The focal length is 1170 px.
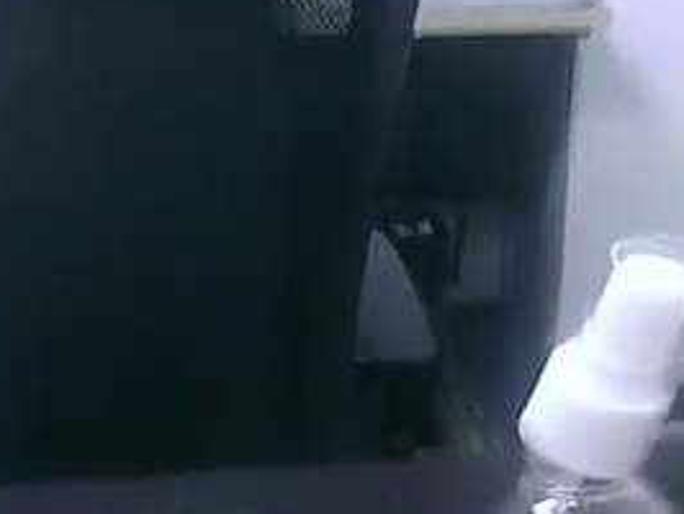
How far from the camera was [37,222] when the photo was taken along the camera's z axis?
1.864ft

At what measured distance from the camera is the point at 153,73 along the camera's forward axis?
1.807 feet

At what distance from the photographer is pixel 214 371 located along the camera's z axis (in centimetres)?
62.1

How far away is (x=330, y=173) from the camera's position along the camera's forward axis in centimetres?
59.1

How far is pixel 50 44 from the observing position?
0.536 m

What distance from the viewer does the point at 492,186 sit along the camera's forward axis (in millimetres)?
1746

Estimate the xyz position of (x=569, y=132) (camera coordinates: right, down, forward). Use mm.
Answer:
(328, -179, 1696)

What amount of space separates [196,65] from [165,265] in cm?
10.2

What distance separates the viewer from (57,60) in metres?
0.540

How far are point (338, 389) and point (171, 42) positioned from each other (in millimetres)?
206

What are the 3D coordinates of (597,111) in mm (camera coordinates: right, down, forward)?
(368, -208, 1693)

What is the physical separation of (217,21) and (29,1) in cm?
8.1

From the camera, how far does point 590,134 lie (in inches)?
67.07

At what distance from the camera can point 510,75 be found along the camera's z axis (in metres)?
1.685

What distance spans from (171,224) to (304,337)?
0.095m

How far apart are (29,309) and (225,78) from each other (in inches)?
5.92

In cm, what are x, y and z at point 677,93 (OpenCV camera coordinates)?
(47.6, -23.1, 166.9)
